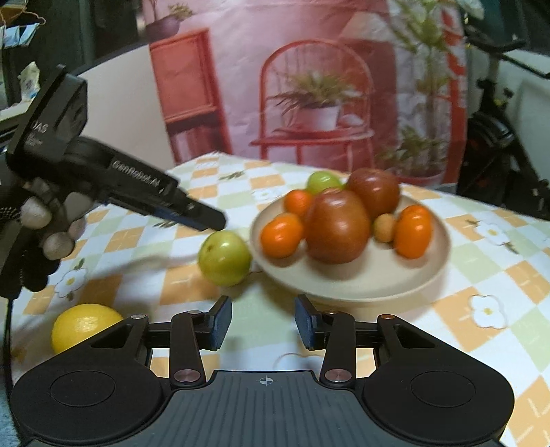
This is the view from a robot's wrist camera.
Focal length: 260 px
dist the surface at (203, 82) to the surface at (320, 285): 77.8 cm
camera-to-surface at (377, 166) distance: 91.1 cm
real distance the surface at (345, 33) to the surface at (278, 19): 23.2 cm
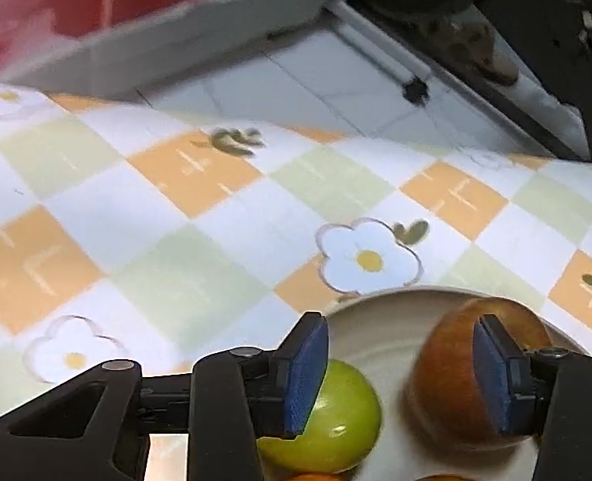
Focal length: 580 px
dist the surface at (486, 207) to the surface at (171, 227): 19.1 cm
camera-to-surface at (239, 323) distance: 26.4 cm
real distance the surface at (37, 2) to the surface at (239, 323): 61.2 cm
